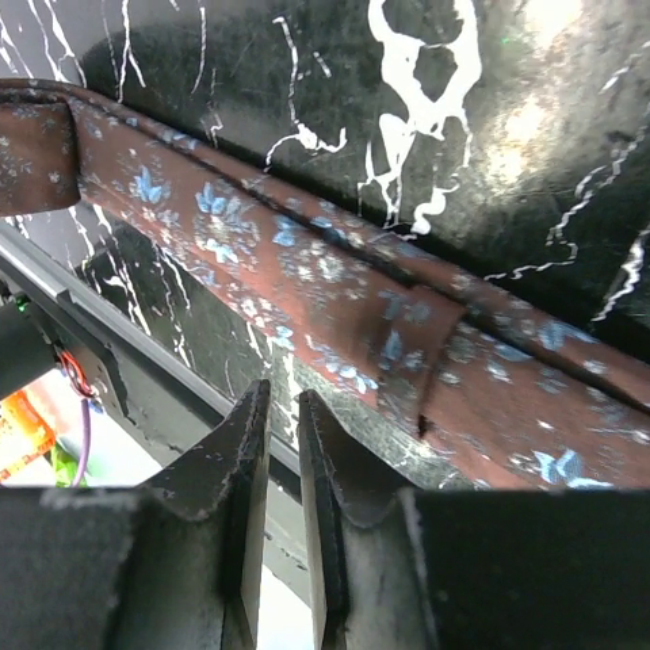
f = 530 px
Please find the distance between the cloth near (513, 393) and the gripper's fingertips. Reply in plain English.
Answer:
Measured from the fingertips, the cloth near (513, 393) is 6.2 centimetres away.
